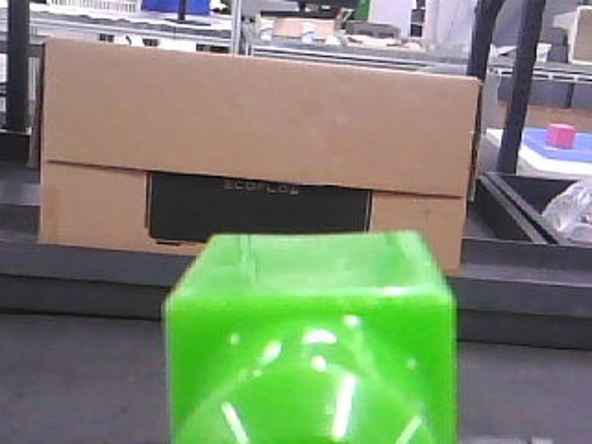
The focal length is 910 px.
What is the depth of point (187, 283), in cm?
10.1
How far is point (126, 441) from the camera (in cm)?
74.9
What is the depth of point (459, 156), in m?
0.976
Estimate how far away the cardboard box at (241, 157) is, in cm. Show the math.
Actual size ≈ 44.7 cm
Edges: (44, 139), (467, 179)
Size in pixels = √((467 − 44)² + (179 − 139)²) = 425 px
Distance from the camera = focal length × actual size / size in pixels = 910 × 44.7 / 425 = 95.7 cm
